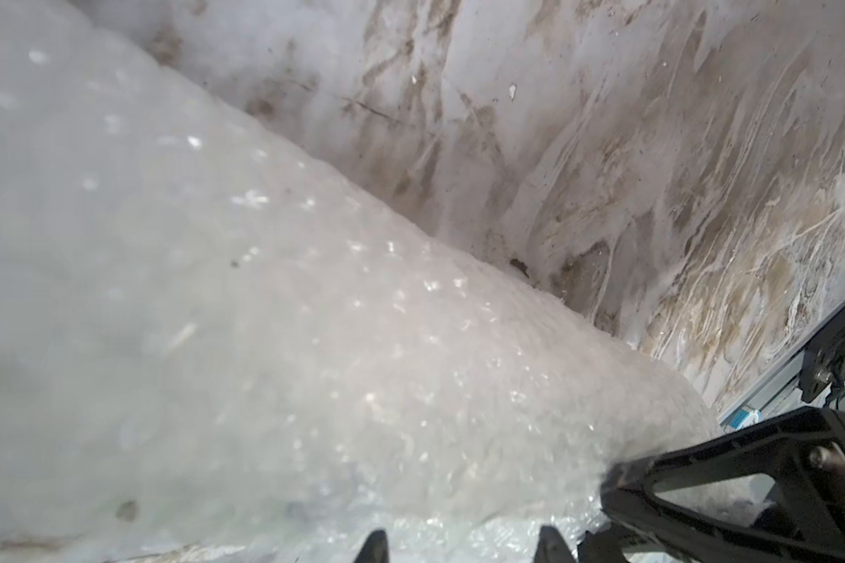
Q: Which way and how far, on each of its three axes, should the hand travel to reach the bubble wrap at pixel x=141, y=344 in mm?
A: 55 millimetres to the left, 45 millimetres up, 4 millimetres forward.
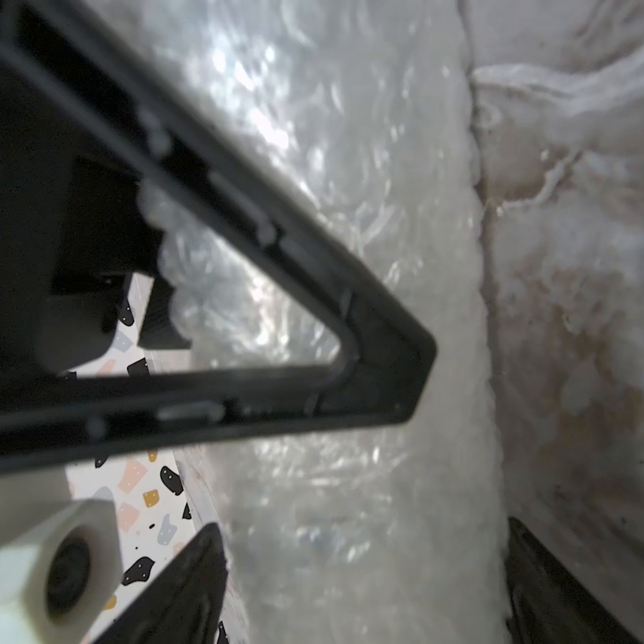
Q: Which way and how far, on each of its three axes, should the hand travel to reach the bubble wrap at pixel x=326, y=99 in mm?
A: 5 millimetres to the left, 93 millimetres up, 4 millimetres forward.
